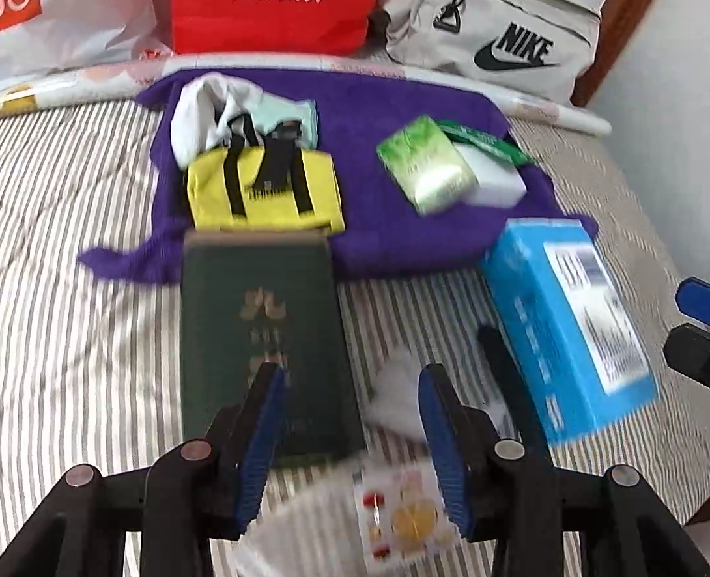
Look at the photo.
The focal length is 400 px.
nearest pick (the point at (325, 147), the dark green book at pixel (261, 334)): dark green book at pixel (261, 334)
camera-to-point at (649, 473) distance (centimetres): 25.8
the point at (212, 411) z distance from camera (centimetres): 15.3
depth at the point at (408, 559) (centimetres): 19.0
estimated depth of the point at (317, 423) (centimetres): 16.2
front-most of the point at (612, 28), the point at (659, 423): point at (659, 423)
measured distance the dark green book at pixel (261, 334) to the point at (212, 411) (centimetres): 4.1
